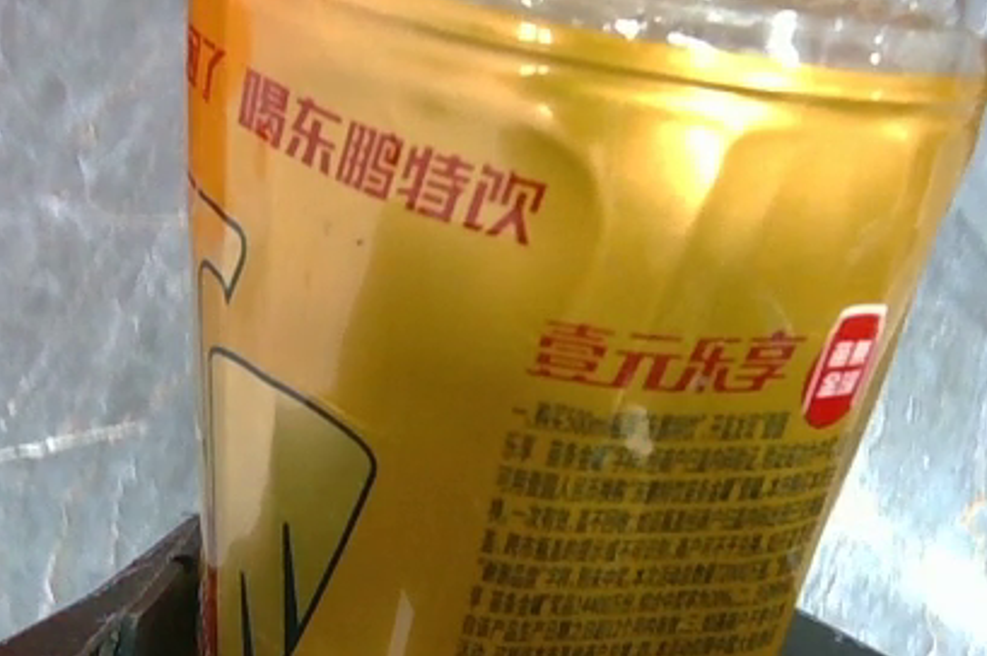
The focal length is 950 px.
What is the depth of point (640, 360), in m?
0.064
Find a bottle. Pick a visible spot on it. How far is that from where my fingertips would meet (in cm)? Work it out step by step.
Where the fingertips would meet: pixel (436, 537), depth ≈ 14.9 cm
Bottle: pixel (582, 126), depth ≈ 5.8 cm
Forward = object depth − fingertip depth = 5.8 − 14.9 = -9.1 cm
Right of the fingertips ≈ 1.0 cm
Down from the fingertips ≈ -3.7 cm
Straight-line distance = √(forward² + right² + down²) = √((-9.1)² + 1.0² + (-3.7)²) = 9.9 cm
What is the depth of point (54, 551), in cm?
34.3
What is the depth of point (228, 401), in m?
0.076
